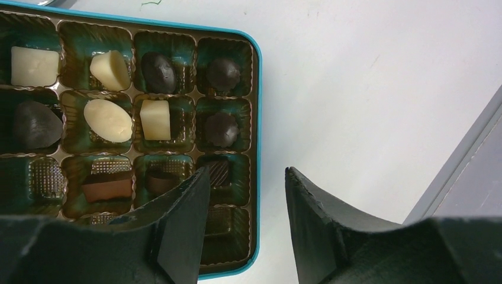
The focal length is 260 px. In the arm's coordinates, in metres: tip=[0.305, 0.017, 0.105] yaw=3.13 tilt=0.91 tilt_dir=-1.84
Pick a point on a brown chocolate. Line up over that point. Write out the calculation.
Brown chocolate: at (105, 186)
Spot straight below the gripper: (223, 161)
Error right in the image ≈ -0.088 m
Error up in the image ≈ -0.017 m
Image right, in the arm's axes = (cos(yaw), sin(yaw)) = (cos(3.13), sin(3.13)) = (-1.000, 0.012)
Image up, in the arm's axes = (-sin(yaw), cos(yaw)) = (-0.012, -1.000)
Move = error right · image right + error up · image up = -0.088 · (-1.000, 0.012) + (-0.017) · (-0.012, -1.000) = (0.088, 0.016) m
Goal = tip + move = (0.305, 0.017) + (0.088, 0.016) = (0.393, 0.033) m
Distance to move = √(0.088² + 0.016²) = 0.089 m
Lined up before moving (within 0.02 m)? 0.089 ≥ 0.02, so no
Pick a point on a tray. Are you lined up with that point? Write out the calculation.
Tray: at (44, 173)
Spot straight below the gripper: (223, 161)
Error right in the image ≈ -0.128 m
Error up in the image ≈ -0.006 m
Image right, in the arm's axes = (cos(yaw), sin(yaw)) = (cos(3.13), sin(3.13)) = (-1.000, 0.012)
Image up, in the arm's axes = (-sin(yaw), cos(yaw)) = (-0.012, -1.000)
Move = error right · image right + error up · image up = -0.128 · (-1.000, 0.012) + (-0.006) · (-0.012, -1.000) = (0.128, 0.004) m
Goal = tip + move = (0.305, 0.017) + (0.128, 0.004) = (0.433, 0.021) m
Distance to move = √(0.128² + 0.004²) = 0.128 m
Lined up (within 0.02 m)? 0.128 ≥ 0.02, so no
